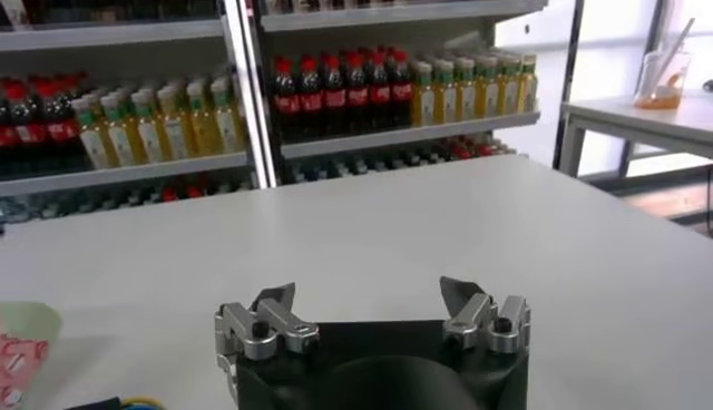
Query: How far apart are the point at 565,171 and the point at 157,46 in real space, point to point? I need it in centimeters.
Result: ~139.9 centimetres
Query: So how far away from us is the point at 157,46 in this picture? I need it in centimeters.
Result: 123.3 centimetres.
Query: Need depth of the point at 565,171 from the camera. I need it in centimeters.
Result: Its depth is about 115.8 centimetres.
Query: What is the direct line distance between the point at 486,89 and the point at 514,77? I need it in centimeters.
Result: Best guess: 10.8 centimetres.
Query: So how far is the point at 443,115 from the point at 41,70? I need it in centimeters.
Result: approx 131.0 centimetres
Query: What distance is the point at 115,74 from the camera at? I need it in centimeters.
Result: Depth: 123.8 centimetres.
